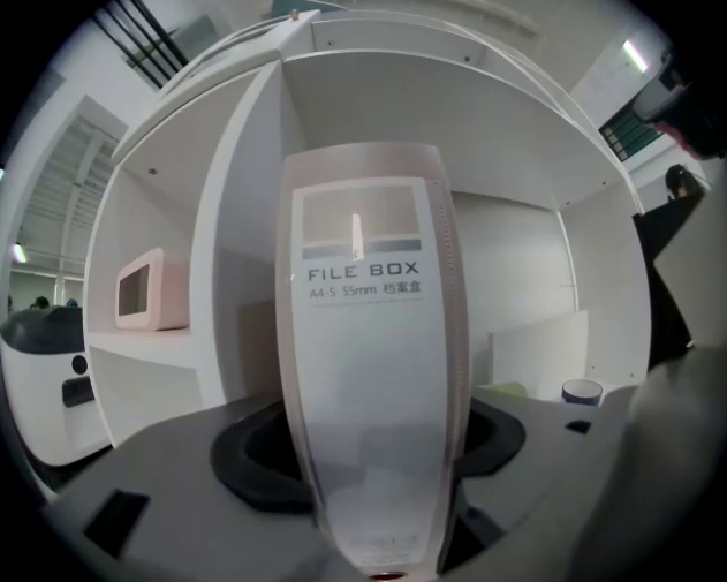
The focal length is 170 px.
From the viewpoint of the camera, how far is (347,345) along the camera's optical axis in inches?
2.20

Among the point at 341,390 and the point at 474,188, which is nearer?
the point at 341,390

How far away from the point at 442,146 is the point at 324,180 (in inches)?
10.75

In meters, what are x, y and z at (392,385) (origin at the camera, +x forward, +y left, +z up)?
(0.053, -0.010, -0.032)

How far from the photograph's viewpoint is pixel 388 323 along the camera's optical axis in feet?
0.184

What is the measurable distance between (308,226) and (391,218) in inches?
1.21

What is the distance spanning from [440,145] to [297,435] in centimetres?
35.3

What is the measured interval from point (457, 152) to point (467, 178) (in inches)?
3.31

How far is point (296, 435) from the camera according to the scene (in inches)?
2.13

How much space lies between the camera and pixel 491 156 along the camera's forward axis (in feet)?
0.699

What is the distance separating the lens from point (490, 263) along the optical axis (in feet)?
1.102

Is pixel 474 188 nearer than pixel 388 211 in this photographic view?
No

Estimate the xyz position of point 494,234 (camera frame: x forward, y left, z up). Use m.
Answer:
(0.341, -0.308, 0.134)

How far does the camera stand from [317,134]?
7.39 inches

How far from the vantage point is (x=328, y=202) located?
0.062 metres

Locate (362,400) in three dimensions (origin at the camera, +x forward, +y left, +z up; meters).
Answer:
(0.053, 0.000, -0.037)

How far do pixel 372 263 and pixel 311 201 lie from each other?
1.37 inches

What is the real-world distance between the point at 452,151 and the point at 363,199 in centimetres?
28.7

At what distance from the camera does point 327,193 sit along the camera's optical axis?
6.2 centimetres

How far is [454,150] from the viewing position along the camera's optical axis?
21.6cm

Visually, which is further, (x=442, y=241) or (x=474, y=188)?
(x=474, y=188)
